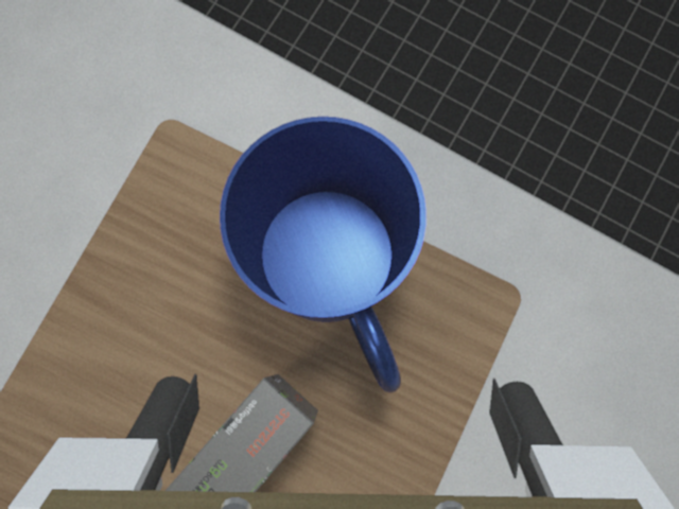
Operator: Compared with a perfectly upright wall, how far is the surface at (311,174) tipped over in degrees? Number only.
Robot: 2
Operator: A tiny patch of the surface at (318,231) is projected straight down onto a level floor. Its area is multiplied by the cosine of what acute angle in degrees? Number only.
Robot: 0
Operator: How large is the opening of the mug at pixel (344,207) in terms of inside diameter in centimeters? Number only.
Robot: 8.6
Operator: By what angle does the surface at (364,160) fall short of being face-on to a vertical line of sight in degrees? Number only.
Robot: 88
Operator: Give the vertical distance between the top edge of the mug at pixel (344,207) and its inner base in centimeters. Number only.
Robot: 10.1
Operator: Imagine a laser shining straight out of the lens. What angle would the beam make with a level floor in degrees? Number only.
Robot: 80
